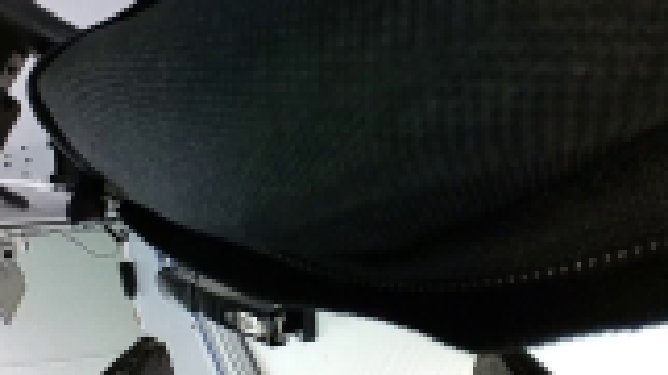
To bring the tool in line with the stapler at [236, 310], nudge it left.
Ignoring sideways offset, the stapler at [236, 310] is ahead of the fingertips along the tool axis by 5.1 inches.
